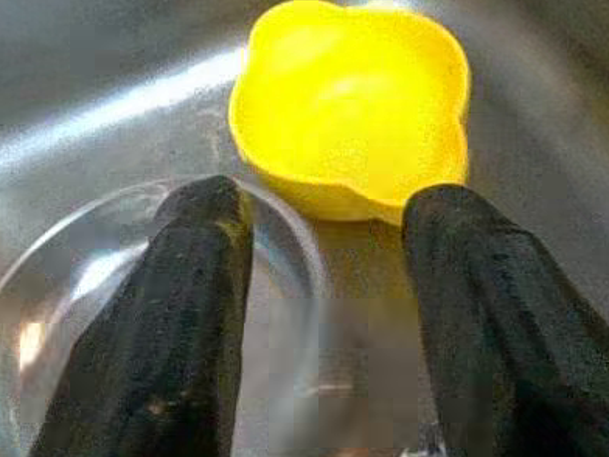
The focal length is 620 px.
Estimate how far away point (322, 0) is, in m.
0.332
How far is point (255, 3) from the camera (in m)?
0.326
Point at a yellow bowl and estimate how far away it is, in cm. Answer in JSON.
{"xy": [354, 104], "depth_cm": 30.2}
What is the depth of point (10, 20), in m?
0.300
